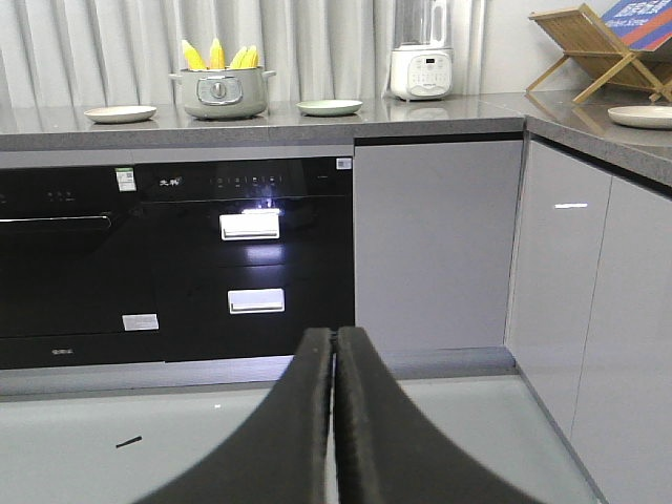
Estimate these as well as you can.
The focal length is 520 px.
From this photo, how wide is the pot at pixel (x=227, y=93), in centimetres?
Looks like 12.7 centimetres.

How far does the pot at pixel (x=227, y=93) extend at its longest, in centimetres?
I'd put the pot at pixel (x=227, y=93) at 23.3 centimetres.

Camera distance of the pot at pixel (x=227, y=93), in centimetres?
Approximately 140.5 centimetres.

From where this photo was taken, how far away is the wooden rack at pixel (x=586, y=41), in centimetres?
Its depth is about 160.3 centimetres.

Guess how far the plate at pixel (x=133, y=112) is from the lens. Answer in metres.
Estimated at 1.459 metres.

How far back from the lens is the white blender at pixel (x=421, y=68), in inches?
About 67.9 inches from the camera.

